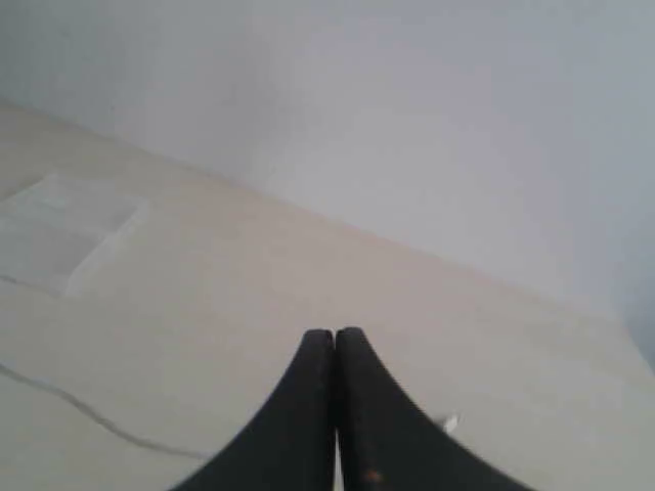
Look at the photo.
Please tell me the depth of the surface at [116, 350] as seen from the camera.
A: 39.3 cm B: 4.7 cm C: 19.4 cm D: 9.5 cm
A

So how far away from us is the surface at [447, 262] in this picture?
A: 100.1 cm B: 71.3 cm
B

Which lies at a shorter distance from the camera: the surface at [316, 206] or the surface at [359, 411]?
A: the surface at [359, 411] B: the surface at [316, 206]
A

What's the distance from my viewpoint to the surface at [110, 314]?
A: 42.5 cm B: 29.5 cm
A

